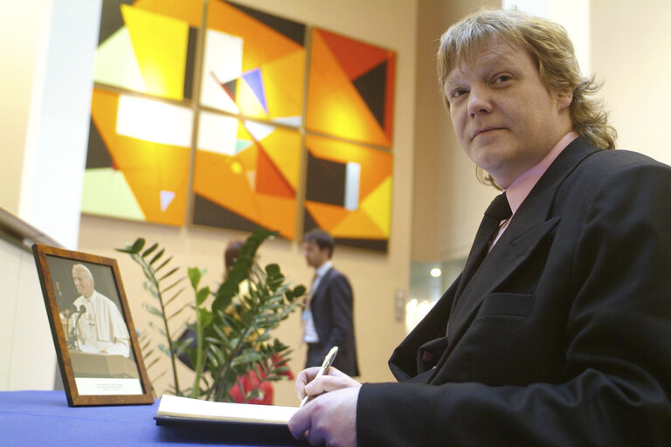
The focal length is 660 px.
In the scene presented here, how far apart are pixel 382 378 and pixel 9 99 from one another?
5036mm

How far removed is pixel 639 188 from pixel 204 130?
5.74 m

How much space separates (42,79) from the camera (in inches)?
136

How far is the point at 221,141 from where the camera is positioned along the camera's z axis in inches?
255

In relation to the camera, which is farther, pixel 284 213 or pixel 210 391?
pixel 284 213

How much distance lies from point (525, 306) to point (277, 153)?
5899 mm

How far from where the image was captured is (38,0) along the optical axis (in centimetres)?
336

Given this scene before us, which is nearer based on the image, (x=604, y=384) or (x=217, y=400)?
(x=604, y=384)

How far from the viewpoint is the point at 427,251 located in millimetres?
7918

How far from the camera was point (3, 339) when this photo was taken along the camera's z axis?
2270 mm

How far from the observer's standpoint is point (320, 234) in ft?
17.6

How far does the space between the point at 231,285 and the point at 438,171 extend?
584 centimetres

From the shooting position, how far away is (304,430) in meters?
0.95

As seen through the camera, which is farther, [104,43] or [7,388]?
[104,43]

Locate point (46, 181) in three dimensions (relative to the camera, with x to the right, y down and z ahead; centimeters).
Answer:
(-156, -23, 356)

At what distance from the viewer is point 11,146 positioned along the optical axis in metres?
3.24

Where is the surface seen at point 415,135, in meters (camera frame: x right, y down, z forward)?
(1.00, -1.09, 8.18)

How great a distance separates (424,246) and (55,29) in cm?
520

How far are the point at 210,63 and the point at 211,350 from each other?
4.43 m

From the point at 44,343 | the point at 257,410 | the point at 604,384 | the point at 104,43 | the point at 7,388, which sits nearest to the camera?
the point at 604,384

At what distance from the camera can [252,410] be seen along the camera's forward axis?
1.12m

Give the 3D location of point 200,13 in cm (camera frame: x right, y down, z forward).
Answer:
(-134, -209, 653)

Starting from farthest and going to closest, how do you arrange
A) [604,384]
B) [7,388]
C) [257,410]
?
[7,388] > [257,410] > [604,384]
